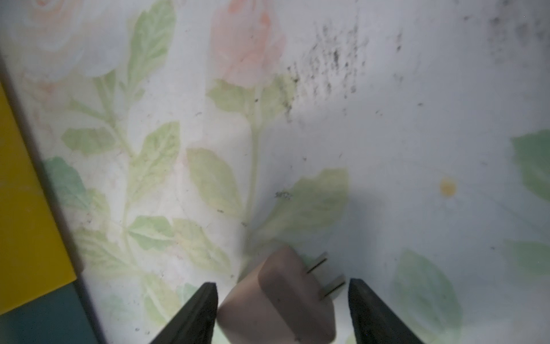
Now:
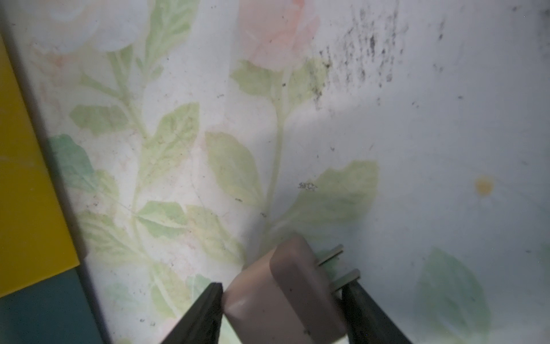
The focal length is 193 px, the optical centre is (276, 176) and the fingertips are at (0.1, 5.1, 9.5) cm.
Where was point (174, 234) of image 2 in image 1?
[163, 246]
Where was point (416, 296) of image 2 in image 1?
[391, 295]
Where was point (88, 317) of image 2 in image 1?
[86, 328]
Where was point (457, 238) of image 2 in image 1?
[425, 239]
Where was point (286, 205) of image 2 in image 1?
[265, 214]
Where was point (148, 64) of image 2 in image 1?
[131, 87]
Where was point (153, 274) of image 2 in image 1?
[145, 285]
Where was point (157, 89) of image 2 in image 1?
[140, 109]
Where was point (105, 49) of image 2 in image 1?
[91, 75]
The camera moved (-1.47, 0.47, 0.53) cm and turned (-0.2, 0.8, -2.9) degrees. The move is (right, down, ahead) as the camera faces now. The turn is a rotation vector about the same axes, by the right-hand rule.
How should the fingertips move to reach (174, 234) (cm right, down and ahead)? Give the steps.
In image 1: (163, 246)
Lens distortion: small
Corrected for the turn = (163, 246) rotated by (0.2, -0.8, 2.9) degrees = (156, 240)
Disparity in x = 156 − 174 = -18 px
Pixels from centre = 156 − 276 = -120 px
Depth = (focal length × move right − pixels from centre × move ahead) ÷ disparity = (193 × (-1.47) − (-120) × 0.53) ÷ (-18) = (-283.71 − (-63.6)) ÷ (-18) = -220.11 ÷ (-18) = 12.2 cm
Right of the camera ≈ -6.4 cm
Down from the camera ≈ 3.4 cm
From the fingertips = (right, down, depth) − fingertips = (-6.4, 3.4, 12.2) − (0.1, 5.1, 9.5) = (-6.5, -1.7, 2.7) cm
Between the fingers? no
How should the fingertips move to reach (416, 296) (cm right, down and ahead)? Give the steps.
In image 1: (391, 295)
Lens distortion: small
Corrected for the turn = (391, 295) rotated by (0.2, -0.8, 2.9) degrees = (381, 299)
Disparity in x = 381 − 416 = -35 px
Pixels from centre = 381 − 276 = 105 px
Depth = (focal length × move right − pixels from centre × move ahead) ÷ disparity = (193 × (-1.47) − 105 × 0.53) ÷ (-35) = (-283.71 − 55.65) ÷ (-35) = -339.36 ÷ (-35) = 9.7 cm
Right of the camera ≈ 7.1 cm
Down from the camera ≈ 5.6 cm
From the fingertips = (right, down, depth) − fingertips = (7.1, 5.6, 9.7) − (0.1, 5.1, 9.5) = (7.0, 0.5, 0.2) cm
Between the fingers? no
